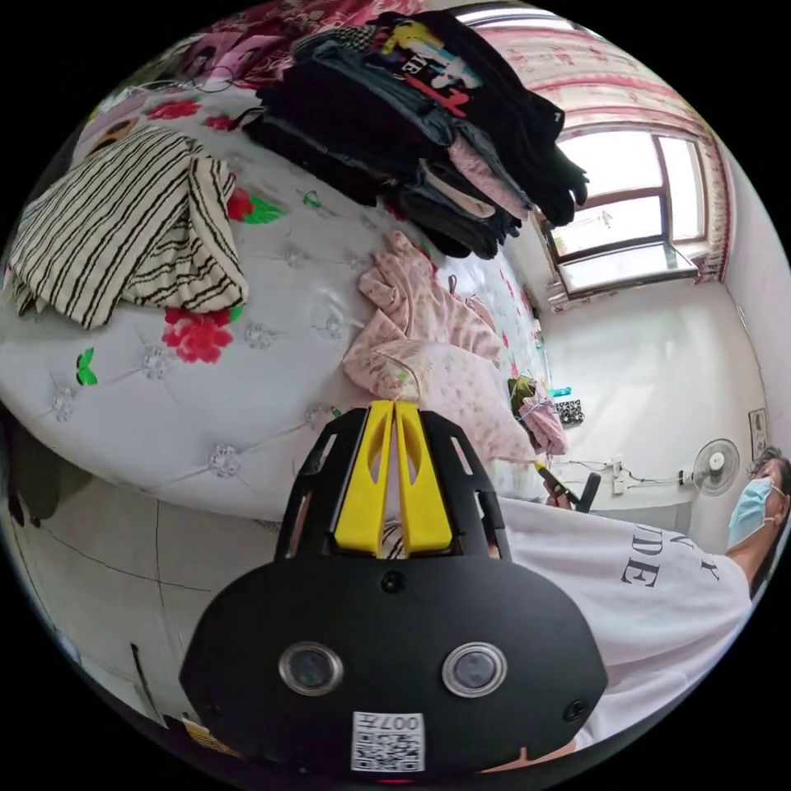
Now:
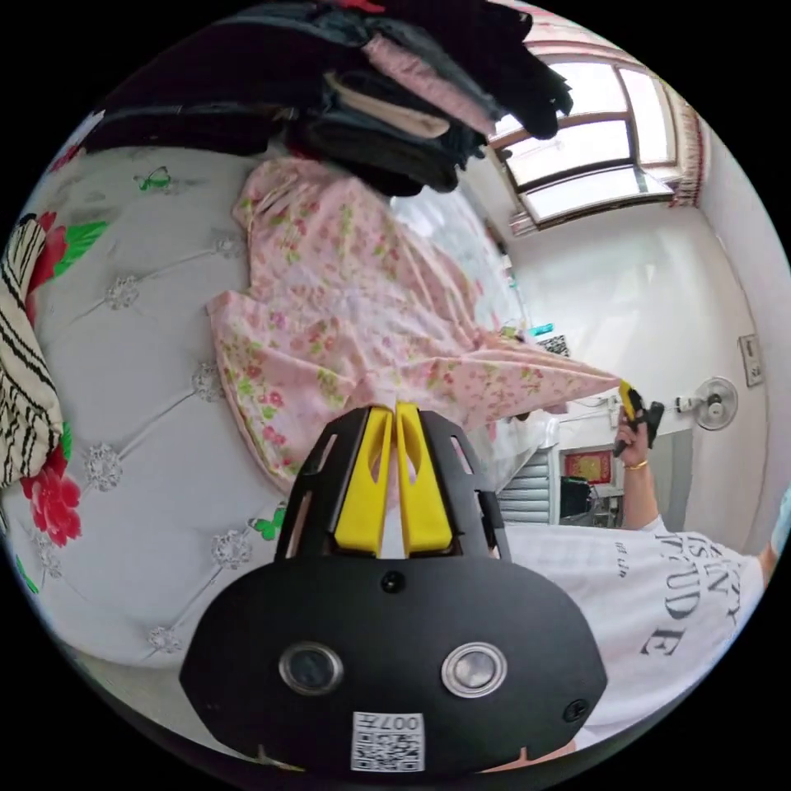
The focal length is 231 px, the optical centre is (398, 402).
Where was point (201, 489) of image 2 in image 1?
[312, 378]
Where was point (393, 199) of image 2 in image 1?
[447, 258]
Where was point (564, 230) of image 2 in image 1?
[594, 302]
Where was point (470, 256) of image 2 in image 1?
[502, 313]
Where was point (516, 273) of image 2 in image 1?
[545, 337]
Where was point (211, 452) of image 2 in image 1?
[324, 362]
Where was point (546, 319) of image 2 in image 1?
[566, 382]
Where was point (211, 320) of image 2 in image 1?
[340, 299]
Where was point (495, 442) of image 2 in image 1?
[496, 462]
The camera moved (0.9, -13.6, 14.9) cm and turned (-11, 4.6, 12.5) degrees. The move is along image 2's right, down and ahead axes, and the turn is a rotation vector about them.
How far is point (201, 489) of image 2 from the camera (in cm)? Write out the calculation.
In image 1: (312, 378)
Lens distortion: too large to triangulate
Depth by eye ≈ 14.4 cm
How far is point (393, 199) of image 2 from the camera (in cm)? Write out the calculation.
In image 1: (447, 258)
Lens distortion: too large to triangulate
Depth by eye ≈ 48.9 cm
